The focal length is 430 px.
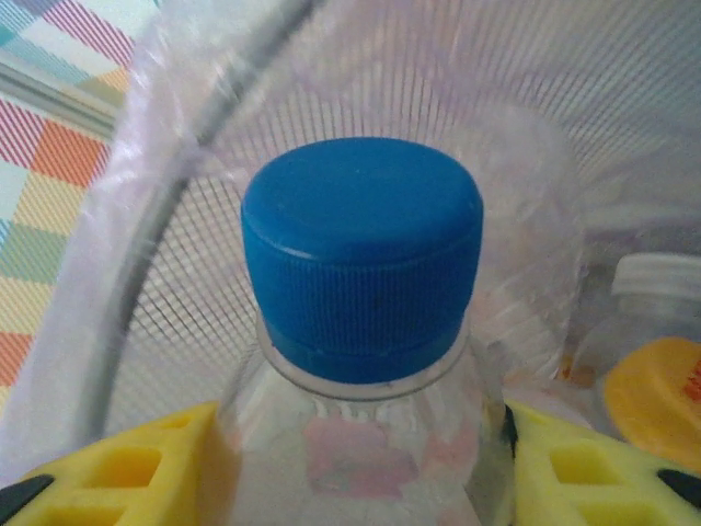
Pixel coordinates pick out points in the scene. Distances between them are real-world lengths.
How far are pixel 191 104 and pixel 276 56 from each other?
27 millimetres

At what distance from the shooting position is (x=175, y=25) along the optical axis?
0.112m

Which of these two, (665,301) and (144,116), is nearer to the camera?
(144,116)

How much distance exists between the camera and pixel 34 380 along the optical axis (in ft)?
0.386

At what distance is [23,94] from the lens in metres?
0.652

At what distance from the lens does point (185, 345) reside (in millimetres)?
143

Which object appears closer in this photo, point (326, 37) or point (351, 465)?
point (351, 465)

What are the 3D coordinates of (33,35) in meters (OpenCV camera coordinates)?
(-0.362, -0.265, 0.495)

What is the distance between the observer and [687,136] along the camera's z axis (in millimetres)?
149

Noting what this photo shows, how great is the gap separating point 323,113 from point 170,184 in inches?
2.00

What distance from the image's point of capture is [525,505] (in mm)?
71

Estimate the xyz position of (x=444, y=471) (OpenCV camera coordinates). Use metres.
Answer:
(0.015, 0.032, 0.067)

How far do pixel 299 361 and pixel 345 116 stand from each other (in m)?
0.091

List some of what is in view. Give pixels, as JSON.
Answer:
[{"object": "clear blue-capped bottle", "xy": [362, 252]}]

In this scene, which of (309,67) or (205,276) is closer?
(309,67)

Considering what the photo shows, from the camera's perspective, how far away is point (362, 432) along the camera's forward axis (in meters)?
0.065

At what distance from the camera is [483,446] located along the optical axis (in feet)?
0.236
